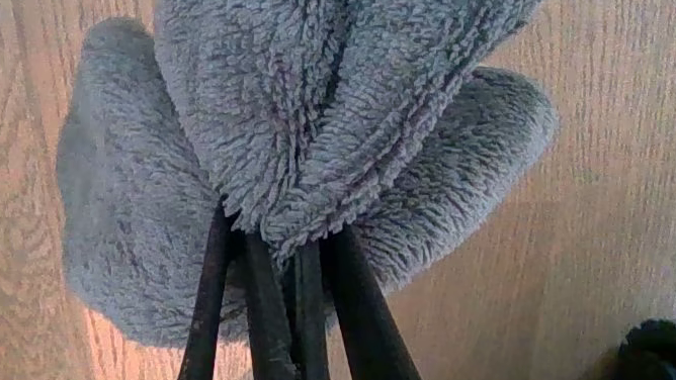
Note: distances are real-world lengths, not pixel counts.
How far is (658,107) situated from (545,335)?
18.2 centimetres

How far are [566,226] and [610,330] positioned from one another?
100 mm

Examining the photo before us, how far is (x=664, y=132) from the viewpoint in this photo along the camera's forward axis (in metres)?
0.50

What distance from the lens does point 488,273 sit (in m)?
0.51

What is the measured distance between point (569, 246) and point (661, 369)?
0.10 m

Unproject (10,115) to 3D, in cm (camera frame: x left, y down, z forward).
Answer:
(22.1, -5.1, 41.9)

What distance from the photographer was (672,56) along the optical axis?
0.49m

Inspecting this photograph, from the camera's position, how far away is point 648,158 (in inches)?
19.96

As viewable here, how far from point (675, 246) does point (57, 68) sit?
1.512ft

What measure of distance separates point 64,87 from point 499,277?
0.34m

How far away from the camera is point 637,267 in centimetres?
53.3

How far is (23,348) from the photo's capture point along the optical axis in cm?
47.5

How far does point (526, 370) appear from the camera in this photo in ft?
1.79

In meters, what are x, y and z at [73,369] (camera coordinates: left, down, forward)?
(0.209, 0.142, 0.488)

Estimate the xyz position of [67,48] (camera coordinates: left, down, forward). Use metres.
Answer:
(0.177, -0.094, 0.414)

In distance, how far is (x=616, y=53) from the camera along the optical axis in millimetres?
479

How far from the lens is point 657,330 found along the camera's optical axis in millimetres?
528
